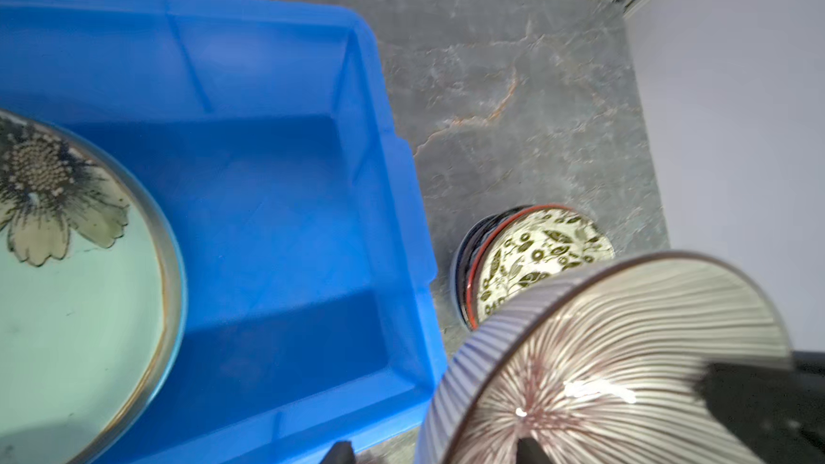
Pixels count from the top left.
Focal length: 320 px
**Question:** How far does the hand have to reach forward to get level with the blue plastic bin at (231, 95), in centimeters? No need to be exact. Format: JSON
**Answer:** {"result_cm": 20}

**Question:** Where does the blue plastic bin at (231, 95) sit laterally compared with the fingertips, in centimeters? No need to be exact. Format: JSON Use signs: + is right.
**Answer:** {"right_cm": -14}

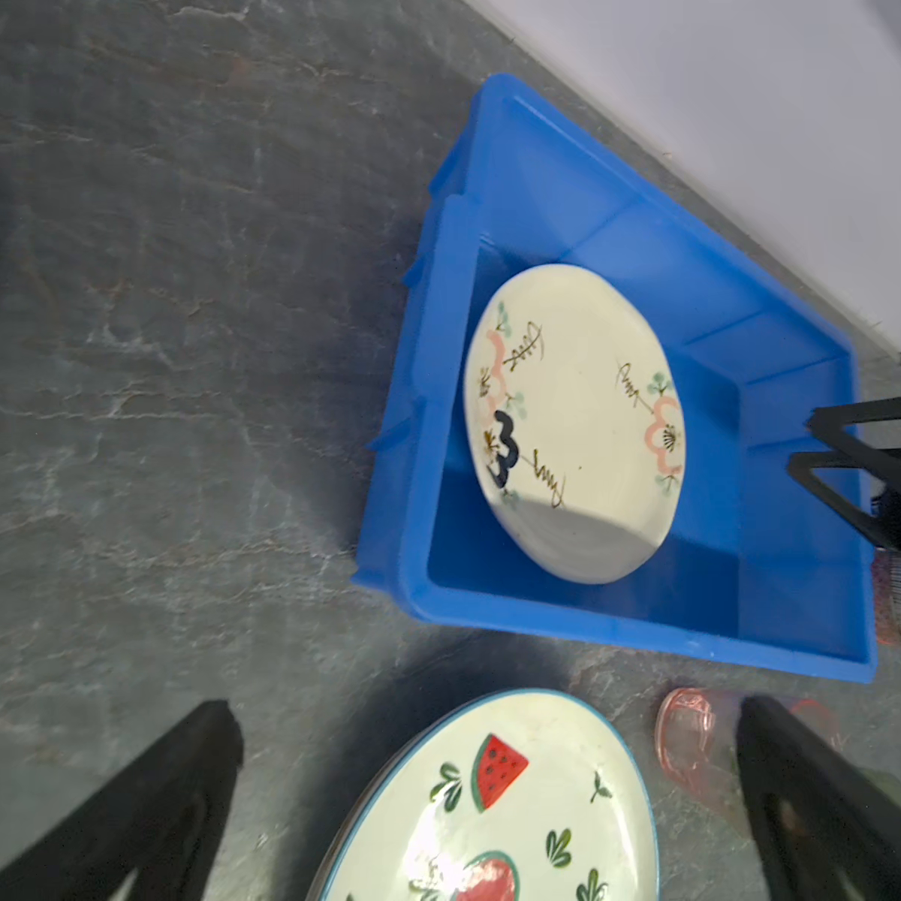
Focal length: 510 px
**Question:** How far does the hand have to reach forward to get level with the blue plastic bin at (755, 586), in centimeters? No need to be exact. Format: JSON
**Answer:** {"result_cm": 26}

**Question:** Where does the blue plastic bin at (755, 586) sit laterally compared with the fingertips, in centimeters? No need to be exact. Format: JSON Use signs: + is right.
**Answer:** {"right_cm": 23}

